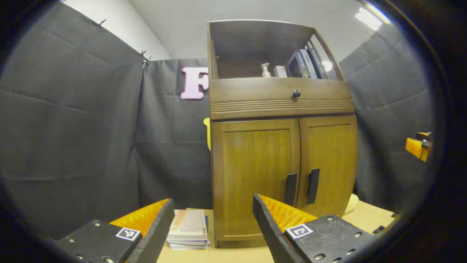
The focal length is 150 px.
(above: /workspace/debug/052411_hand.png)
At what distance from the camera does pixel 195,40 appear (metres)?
2.112 meters

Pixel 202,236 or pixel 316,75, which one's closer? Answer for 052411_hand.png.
Pixel 202,236

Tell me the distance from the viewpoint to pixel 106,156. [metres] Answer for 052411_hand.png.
0.593 meters

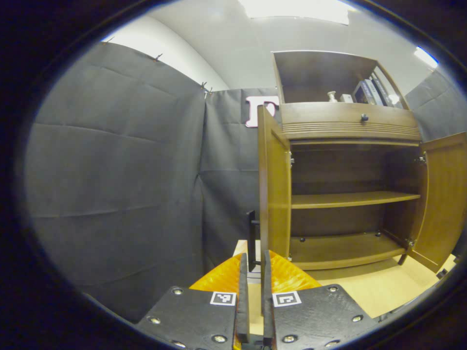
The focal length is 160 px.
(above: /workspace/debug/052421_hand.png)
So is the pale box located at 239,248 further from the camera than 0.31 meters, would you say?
Yes

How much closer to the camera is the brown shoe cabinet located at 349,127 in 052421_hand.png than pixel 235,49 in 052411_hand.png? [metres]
0.431 meters

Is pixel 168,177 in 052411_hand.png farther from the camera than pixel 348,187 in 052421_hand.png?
Yes

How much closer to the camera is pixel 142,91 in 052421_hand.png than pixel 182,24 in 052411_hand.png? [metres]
0.994 meters

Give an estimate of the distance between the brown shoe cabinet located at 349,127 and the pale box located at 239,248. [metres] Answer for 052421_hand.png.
0.796 meters

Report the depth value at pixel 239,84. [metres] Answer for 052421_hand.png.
2.550 meters

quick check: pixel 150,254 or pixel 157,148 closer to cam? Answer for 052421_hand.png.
Pixel 150,254

